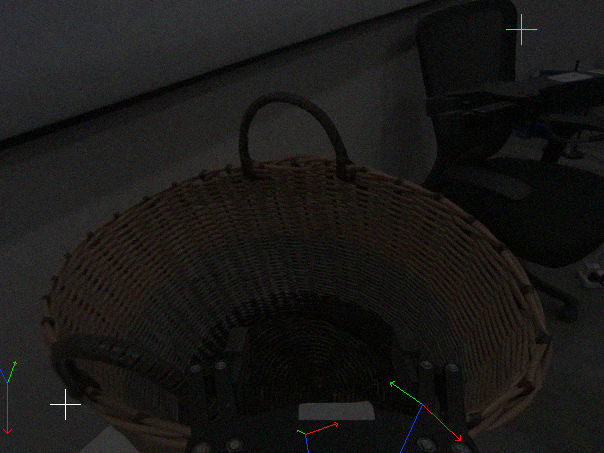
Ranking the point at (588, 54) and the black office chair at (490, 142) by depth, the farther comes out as the point at (588, 54).
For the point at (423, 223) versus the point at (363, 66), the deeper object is the point at (363, 66).
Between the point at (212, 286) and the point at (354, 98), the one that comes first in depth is the point at (212, 286).
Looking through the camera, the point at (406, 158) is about 1435mm away.
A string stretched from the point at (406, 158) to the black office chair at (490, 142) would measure 301mm.
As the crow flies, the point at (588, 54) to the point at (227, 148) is 2939mm.
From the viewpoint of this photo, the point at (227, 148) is 731mm away.
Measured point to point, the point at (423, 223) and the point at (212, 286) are 328mm apart.
